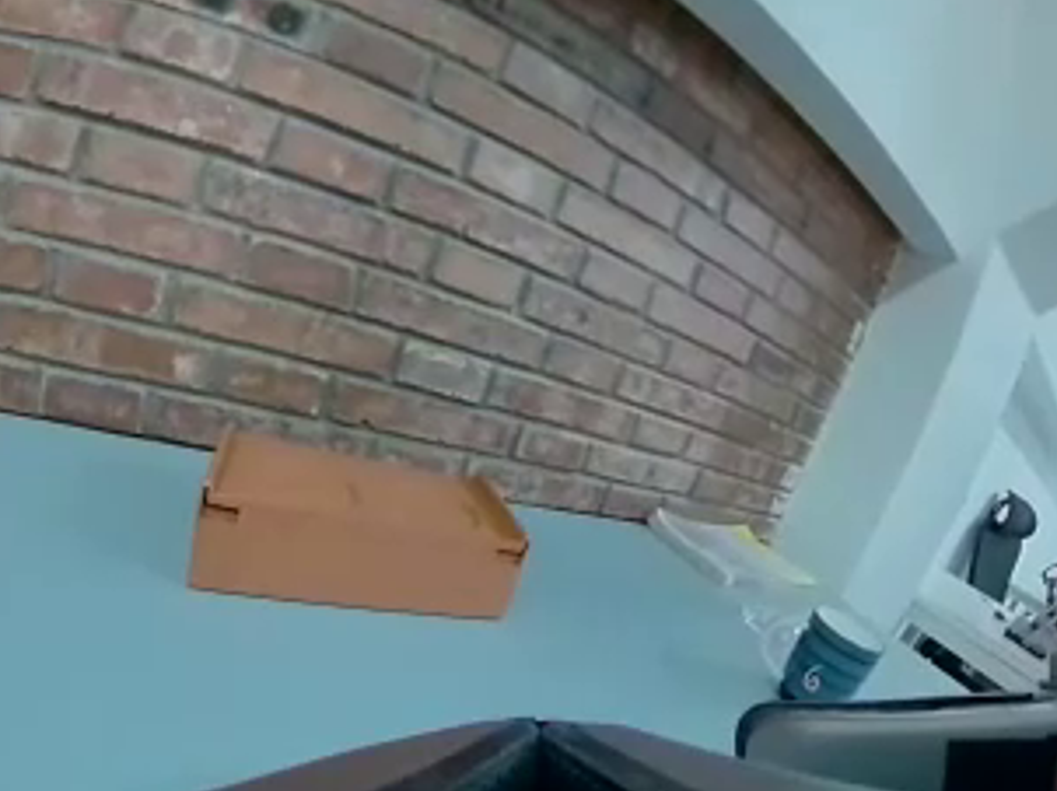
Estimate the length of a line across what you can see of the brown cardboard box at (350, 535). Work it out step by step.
True size ≈ 23.2 cm
Opposite edges: (200, 506), (520, 568)
Size in pixels = √((520 − 200)² + (568 − 506)²) = 326 px
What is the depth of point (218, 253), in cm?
44.0
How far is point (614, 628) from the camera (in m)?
0.483
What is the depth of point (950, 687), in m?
0.604
